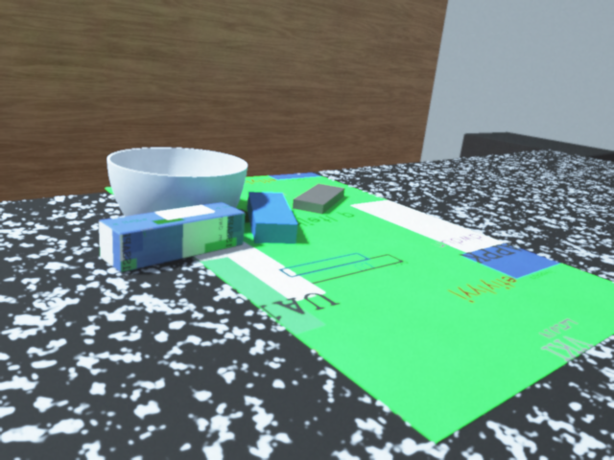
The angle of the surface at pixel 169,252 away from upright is 0 degrees.
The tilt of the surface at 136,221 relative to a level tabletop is 0 degrees.
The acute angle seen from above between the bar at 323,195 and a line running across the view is 71 degrees.
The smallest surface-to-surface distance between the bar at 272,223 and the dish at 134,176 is 0.9 cm.
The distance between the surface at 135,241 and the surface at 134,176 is 8.1 cm.
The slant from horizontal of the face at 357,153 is 90 degrees.
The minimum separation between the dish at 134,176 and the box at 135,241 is 0.6 cm.
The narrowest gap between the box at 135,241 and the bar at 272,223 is 1.1 cm.
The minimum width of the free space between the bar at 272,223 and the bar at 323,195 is 1.2 cm.
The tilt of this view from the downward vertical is 71 degrees.
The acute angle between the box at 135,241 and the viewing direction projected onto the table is 44 degrees.
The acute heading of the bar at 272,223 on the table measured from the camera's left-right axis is 80 degrees.
